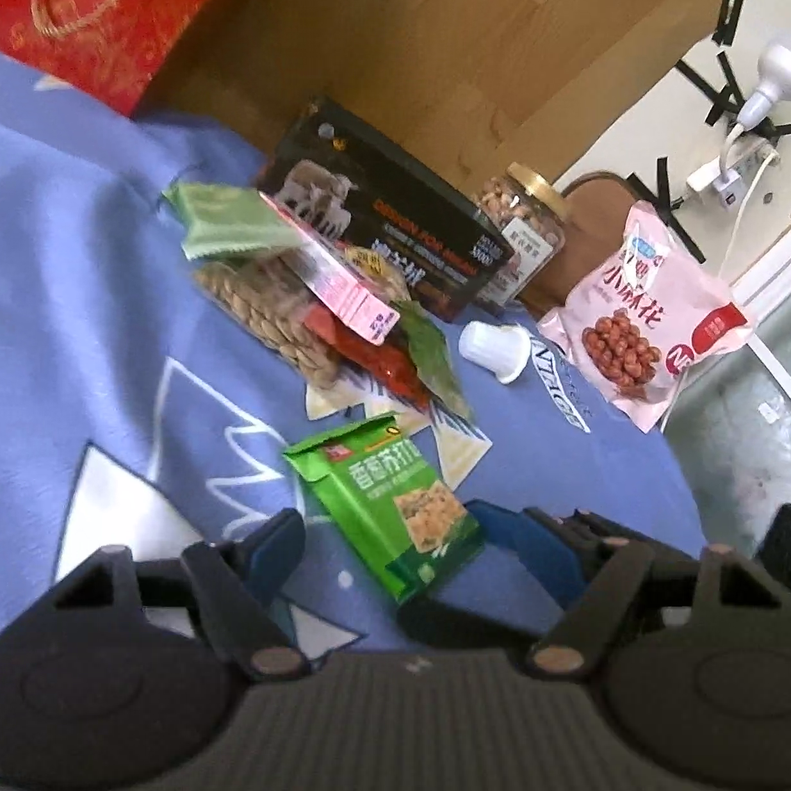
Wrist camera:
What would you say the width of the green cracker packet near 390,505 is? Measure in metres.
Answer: 0.071 metres.
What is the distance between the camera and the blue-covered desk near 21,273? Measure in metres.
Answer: 0.132 metres.
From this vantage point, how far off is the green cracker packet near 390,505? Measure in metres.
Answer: 0.176 metres.
